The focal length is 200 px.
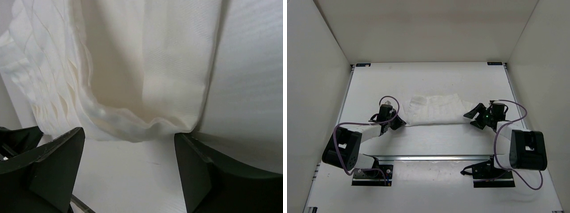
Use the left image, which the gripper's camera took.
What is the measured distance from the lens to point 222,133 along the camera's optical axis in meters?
0.129

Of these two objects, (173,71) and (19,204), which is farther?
(173,71)

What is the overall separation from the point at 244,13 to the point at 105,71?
110 mm

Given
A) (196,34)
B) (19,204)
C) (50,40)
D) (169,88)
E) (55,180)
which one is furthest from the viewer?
(50,40)

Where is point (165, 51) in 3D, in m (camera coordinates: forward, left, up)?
(0.137, -0.016, 0.038)

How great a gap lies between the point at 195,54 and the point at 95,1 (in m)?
0.103

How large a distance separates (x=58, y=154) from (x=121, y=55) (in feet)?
0.329

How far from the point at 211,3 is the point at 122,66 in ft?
0.282

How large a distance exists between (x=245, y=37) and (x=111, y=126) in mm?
100

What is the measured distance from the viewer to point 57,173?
0.332 ft

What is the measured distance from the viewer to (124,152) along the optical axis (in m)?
0.227

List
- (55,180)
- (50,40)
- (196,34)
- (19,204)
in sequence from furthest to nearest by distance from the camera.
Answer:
(50,40)
(196,34)
(55,180)
(19,204)

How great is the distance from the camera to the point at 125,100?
0.173 meters

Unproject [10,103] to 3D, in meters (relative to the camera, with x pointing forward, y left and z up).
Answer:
(0.803, 0.548, 0.011)

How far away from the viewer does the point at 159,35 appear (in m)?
0.137

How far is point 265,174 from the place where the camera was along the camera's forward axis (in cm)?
6.8

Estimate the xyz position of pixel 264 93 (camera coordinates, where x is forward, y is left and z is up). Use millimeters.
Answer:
(104, -65, 7)

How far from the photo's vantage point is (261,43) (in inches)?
3.89

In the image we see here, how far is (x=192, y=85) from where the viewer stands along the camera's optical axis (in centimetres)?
13.2

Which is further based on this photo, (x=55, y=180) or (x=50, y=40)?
(x=50, y=40)

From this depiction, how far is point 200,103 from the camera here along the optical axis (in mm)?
131

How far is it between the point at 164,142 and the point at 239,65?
8.9cm
